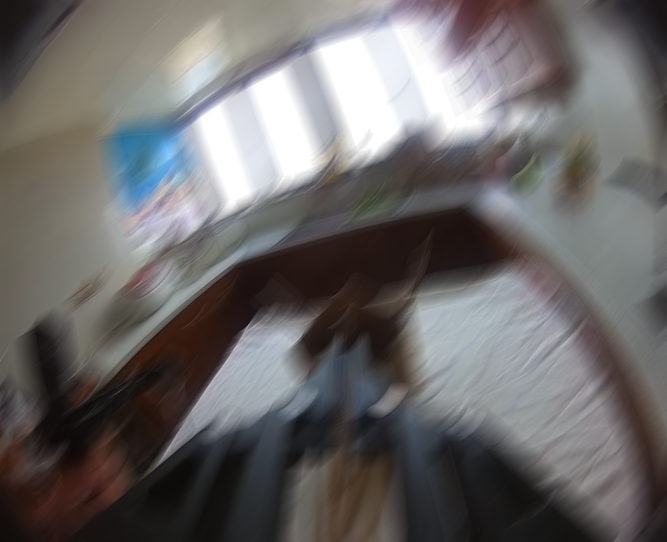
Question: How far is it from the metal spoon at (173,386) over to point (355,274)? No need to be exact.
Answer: A string stretched from the metal spoon at (173,386) to point (355,274) would measure 1.3 metres.

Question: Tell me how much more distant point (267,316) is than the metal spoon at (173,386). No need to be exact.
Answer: Seen from the camera, point (267,316) lies further off than the metal spoon at (173,386) by about 0.6 metres.

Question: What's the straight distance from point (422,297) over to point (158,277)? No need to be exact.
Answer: distance from point (422,297) to point (158,277) is roughly 1.3 metres

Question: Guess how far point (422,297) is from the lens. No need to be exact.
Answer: The range from the camera to point (422,297) is 0.6 metres.

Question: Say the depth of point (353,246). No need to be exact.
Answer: In this image, the depth of point (353,246) is roughly 1.4 metres.

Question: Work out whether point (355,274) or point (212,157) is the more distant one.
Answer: In terms of distance to the camera, between point (355,274) and point (212,157) the larger belongs to point (212,157).

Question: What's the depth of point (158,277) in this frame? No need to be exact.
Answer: Along the camera's viewing axis, point (158,277) is 1.2 metres out.

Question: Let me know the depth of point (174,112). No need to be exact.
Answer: Looking through the camera, point (174,112) is about 1.7 metres away.

